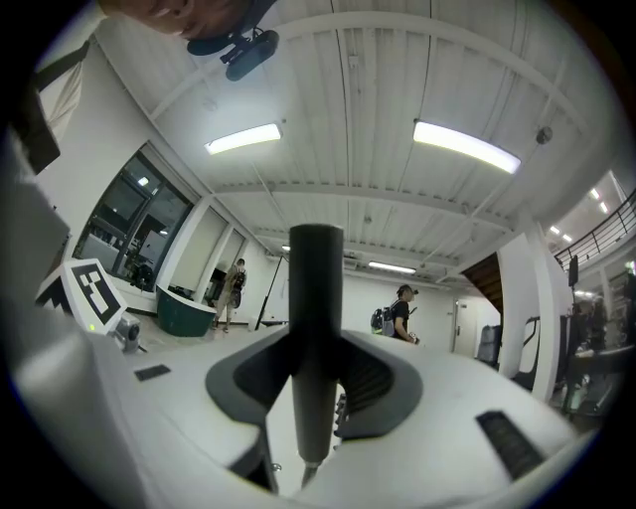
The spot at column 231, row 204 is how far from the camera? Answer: about 3.40m
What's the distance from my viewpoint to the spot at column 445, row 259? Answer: about 3.04m
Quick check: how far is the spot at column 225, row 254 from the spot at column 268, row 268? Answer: about 1.97m
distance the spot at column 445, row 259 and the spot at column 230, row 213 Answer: about 5.69m
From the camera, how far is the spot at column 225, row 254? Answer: about 4.00m
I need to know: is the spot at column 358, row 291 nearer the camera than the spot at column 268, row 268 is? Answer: yes
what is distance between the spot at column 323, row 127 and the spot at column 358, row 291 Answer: about 4.53m
